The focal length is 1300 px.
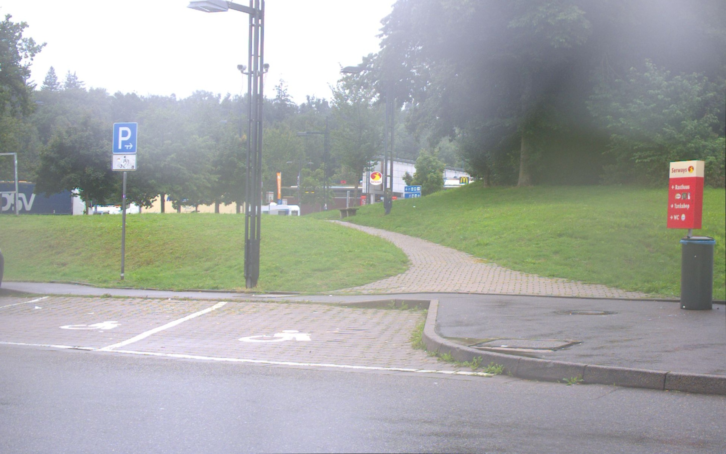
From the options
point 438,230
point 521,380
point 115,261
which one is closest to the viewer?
point 521,380

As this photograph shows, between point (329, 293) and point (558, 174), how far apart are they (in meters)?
30.0

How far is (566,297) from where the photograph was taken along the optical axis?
1948 cm

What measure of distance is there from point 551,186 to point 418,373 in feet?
110

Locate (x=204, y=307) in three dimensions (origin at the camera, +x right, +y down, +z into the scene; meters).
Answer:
(-2.45, 1.33, 20.41)

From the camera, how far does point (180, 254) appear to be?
2805cm

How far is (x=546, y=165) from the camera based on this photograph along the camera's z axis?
4610 centimetres

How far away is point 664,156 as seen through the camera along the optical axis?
42333 mm

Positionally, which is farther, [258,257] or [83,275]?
[83,275]

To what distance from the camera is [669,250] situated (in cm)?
2816

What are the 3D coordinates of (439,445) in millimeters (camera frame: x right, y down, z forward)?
(513, 1439, 8425)

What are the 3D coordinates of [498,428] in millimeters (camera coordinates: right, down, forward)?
(957, 1415, 8966)

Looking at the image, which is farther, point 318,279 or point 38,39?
point 38,39

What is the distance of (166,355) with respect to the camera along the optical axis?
14.0 m

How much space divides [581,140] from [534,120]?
5147 mm

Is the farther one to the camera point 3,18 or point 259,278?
point 3,18

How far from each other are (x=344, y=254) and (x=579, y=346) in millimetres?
13303

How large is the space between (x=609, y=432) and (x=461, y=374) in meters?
3.37

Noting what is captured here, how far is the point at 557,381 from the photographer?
11.5 meters

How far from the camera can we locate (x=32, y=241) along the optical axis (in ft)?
102

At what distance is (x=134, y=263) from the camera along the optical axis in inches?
1106

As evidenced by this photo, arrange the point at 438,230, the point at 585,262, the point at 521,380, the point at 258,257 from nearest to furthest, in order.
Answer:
the point at 521,380 < the point at 258,257 < the point at 585,262 < the point at 438,230

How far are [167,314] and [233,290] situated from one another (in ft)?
13.3
